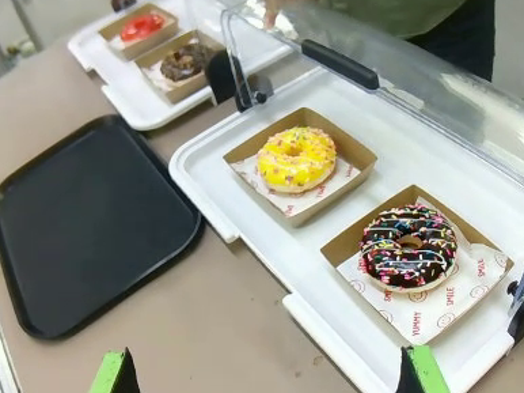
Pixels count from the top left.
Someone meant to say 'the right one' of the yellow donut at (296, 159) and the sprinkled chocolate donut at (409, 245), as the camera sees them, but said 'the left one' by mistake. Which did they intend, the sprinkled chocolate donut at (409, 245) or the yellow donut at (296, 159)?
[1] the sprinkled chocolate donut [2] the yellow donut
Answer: [1] the sprinkled chocolate donut
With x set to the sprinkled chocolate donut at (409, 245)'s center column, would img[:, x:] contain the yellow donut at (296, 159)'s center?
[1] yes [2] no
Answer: [2] no
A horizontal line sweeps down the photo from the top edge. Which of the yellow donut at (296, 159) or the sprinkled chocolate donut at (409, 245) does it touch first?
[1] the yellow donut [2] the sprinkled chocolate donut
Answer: [1] the yellow donut
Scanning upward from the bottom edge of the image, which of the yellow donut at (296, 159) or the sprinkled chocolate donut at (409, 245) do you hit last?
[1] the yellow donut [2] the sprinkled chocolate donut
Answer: [1] the yellow donut
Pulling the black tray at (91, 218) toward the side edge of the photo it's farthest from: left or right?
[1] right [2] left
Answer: [1] right
